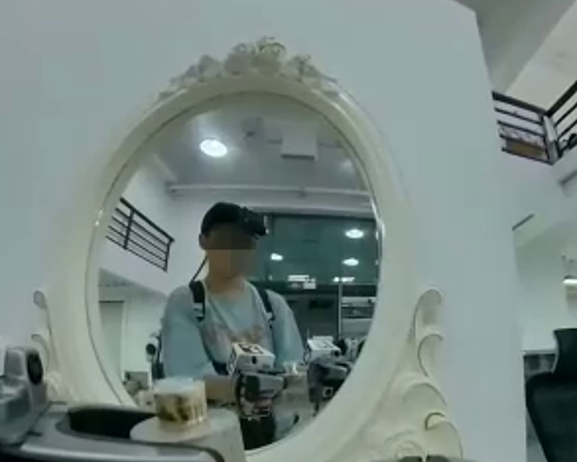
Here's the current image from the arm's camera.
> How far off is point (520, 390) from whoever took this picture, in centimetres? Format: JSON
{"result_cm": 32.2}
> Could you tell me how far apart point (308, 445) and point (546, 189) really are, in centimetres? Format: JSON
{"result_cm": 291.6}
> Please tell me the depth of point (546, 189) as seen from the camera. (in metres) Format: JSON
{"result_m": 2.048}
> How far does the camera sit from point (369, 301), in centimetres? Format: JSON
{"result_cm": 39.5}
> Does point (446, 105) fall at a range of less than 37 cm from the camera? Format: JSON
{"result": false}
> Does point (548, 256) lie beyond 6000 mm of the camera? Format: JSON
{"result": false}
